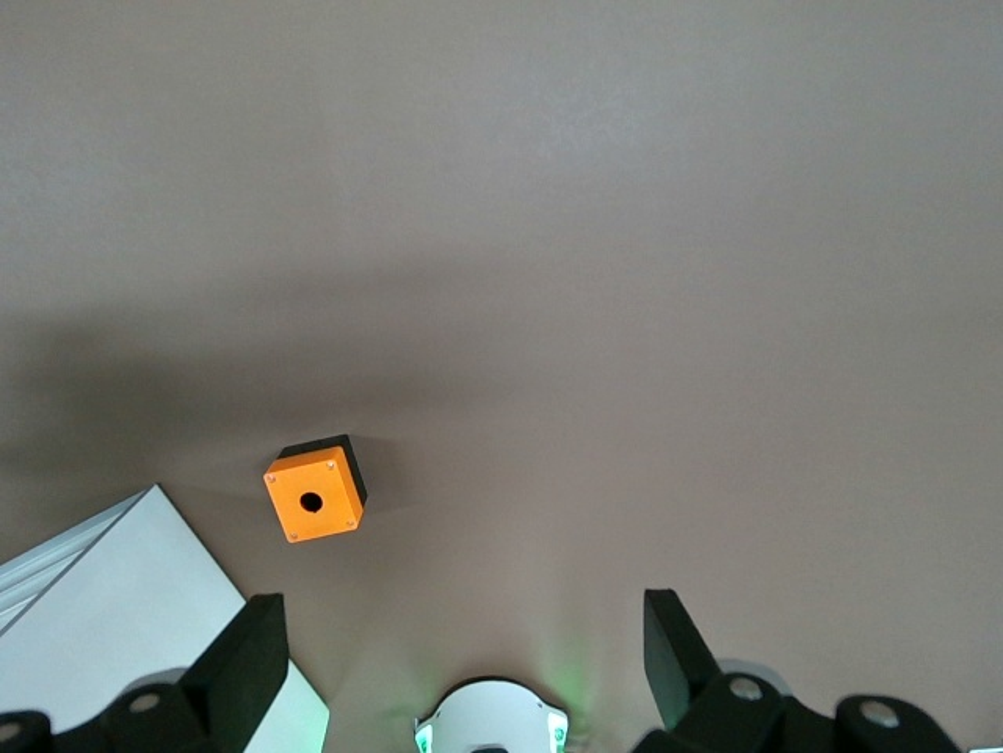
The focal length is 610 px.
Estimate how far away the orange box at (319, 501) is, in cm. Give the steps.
Real size ~ 9.5 cm
Edges: (302, 444), (330, 534)
Size in the image = sqrt((330 - 302)**2 + (534 - 444)**2) = 94 px
Distance from the camera = focal length * real size / size in the image = 610 * 9.5 / 94 = 61.6 cm
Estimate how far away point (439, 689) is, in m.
0.738
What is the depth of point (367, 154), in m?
0.545
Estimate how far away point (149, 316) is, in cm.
58.3
